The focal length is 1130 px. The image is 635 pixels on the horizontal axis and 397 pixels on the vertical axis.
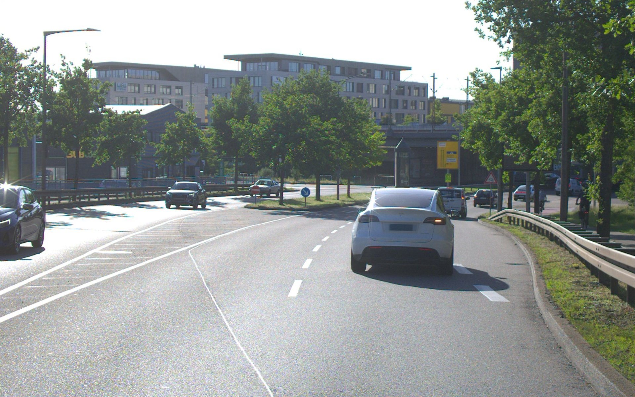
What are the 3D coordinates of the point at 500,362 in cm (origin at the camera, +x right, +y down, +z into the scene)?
(173, 156, 1061)

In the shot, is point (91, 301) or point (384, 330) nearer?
point (384, 330)

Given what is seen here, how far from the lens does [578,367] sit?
1032cm

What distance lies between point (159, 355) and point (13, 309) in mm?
4096

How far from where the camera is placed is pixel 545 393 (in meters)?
8.97

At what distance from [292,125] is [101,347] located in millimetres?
59764

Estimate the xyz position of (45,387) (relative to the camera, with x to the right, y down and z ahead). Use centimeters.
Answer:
(-207, 147, 868)

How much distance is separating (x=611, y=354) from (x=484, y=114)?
5000 centimetres

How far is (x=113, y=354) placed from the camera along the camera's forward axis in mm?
10495

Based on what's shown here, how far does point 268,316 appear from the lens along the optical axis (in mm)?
14177

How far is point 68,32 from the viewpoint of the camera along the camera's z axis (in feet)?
180

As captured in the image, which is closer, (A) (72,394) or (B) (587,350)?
(A) (72,394)

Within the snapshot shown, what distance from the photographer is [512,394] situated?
8.93 m

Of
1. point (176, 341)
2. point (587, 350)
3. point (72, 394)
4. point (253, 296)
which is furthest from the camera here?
point (253, 296)

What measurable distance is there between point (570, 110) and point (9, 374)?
27.0 m

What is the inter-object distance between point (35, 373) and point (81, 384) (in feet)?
2.10

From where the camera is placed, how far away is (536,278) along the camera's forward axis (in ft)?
72.7

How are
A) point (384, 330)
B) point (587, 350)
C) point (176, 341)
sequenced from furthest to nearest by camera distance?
point (384, 330)
point (176, 341)
point (587, 350)

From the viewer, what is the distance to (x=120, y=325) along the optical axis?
12667mm

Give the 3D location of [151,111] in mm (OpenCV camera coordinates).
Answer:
(-10806, -5411, 74810)

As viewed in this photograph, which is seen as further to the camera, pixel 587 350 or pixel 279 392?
pixel 587 350

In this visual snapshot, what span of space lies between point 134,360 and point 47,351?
0.99 metres

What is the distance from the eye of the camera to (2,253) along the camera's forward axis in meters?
24.0
